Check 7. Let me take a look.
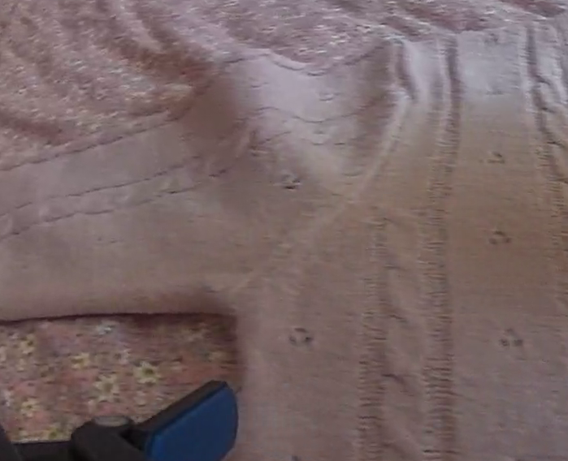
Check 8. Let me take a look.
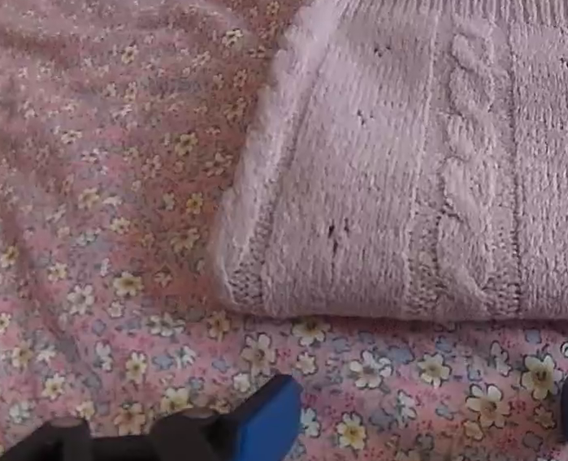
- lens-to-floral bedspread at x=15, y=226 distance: 249 mm
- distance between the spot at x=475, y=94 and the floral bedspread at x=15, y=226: 198 mm
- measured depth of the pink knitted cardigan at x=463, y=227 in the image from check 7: 238 mm
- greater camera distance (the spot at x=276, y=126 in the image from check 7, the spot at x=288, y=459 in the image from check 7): the spot at x=276, y=126 in the image from check 7
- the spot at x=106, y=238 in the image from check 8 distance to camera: 227 mm
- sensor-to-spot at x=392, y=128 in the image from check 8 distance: 200 mm
